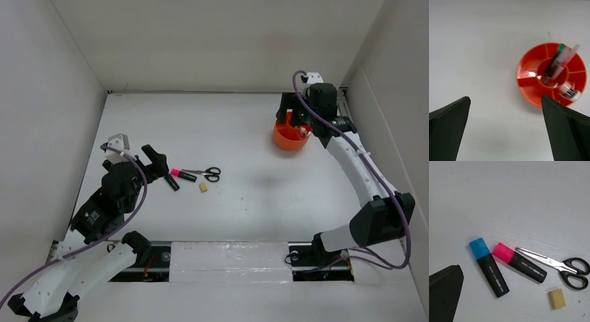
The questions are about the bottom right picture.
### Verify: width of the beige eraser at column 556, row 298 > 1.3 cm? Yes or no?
yes

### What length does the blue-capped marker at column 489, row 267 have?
10.3 cm

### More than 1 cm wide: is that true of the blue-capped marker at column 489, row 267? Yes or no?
yes

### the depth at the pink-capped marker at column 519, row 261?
41.5 cm

